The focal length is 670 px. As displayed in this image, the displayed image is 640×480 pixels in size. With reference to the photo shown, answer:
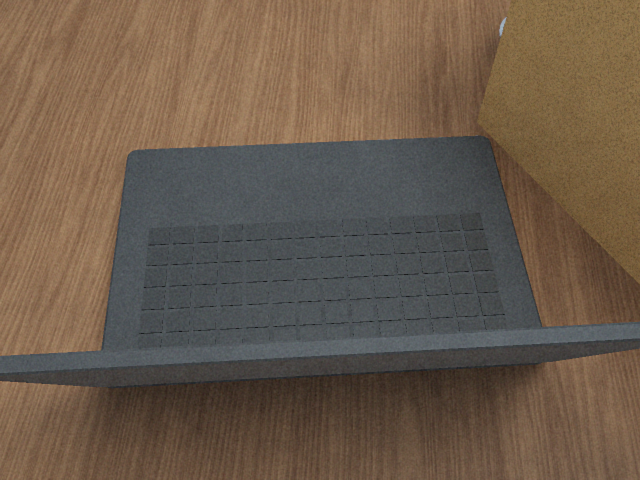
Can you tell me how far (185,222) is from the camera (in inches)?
20.87

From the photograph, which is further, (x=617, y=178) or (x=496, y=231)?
(x=496, y=231)

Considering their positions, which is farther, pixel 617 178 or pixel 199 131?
pixel 199 131

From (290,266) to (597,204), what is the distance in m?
0.243

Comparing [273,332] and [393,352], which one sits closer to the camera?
[393,352]

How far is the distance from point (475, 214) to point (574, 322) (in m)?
0.111

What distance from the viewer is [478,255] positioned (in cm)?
51.3

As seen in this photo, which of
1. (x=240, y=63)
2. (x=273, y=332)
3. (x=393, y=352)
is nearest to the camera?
(x=393, y=352)

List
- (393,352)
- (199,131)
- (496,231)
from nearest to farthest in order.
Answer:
1. (393,352)
2. (496,231)
3. (199,131)

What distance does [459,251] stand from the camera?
0.516 meters

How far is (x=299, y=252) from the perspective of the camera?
1.685ft

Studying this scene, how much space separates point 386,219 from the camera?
1.750 feet

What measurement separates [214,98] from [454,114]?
0.224 metres

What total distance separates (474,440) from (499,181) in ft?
0.718

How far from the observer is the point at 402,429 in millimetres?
449

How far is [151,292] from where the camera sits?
1.615ft

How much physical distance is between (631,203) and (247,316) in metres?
0.291

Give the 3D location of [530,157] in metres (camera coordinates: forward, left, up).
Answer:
(0.566, -0.178, 0.070)

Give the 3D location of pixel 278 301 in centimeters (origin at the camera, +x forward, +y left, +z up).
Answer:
(48.9, 3.0, -4.5)

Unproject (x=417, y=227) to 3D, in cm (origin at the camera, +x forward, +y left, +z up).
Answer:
(52.8, -7.7, 1.0)

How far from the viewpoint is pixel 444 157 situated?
571 millimetres

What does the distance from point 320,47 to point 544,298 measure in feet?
1.096

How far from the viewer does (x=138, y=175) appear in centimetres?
55.7
